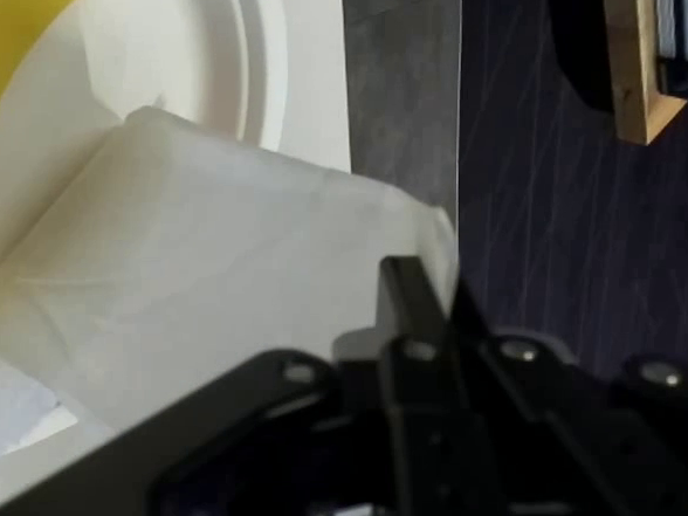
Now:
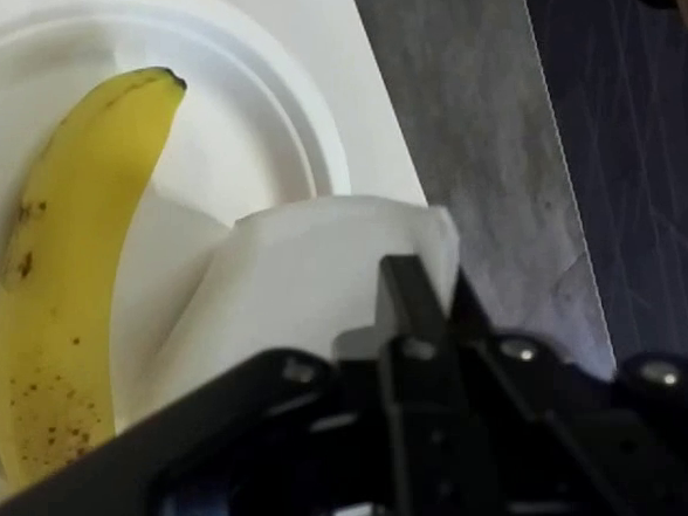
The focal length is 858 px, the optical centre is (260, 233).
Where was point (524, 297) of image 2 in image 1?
hidden
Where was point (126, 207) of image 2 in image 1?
[39, 17]
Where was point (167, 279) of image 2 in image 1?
[58, 142]
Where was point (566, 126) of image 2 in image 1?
[466, 230]
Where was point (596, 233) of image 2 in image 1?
hidden
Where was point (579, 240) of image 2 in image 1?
hidden
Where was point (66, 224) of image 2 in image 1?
out of view
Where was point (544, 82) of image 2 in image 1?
[457, 182]
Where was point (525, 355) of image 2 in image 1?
on the gripper
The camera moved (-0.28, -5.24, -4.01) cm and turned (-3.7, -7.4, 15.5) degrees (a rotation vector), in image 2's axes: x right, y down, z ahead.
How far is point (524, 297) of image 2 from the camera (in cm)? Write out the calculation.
Same point in image 1: hidden, so can't triangulate
Estimated depth ≈ 198.5 cm
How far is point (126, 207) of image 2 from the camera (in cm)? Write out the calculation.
Same point in image 1: (39, 17)
Lens distortion: small
With the camera's turn undone = (39, 17) rotated by (3.7, 7.4, -15.5) degrees = (94, 17)
Shift in y = 17 - 207 = -190 px
Pixels from centre = 17 - 233 = -216 px
Depth = (focal length * move down - pixels from centre * move ahead) / shift = (858 * (-5.24) - (-216) * (-4.01)) / (-190) = (-4495.92 - 866.16) / (-190) = -5362.08 / (-190) = 28.2 cm
